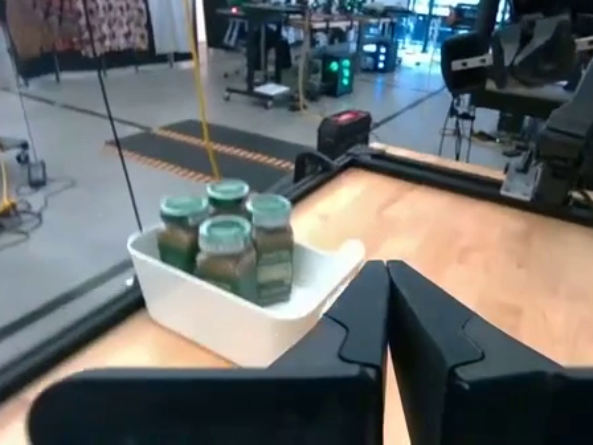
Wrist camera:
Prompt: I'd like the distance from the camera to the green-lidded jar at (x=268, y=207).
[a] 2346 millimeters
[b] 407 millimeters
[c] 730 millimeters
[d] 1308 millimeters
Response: [b]

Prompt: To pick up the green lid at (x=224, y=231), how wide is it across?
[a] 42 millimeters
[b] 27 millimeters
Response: [a]

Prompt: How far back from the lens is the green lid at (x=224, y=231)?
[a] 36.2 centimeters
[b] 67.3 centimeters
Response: [a]

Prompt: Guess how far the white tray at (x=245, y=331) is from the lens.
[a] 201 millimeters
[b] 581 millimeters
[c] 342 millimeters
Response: [c]

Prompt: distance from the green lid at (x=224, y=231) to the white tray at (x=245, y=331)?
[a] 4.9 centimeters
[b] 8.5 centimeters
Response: [b]

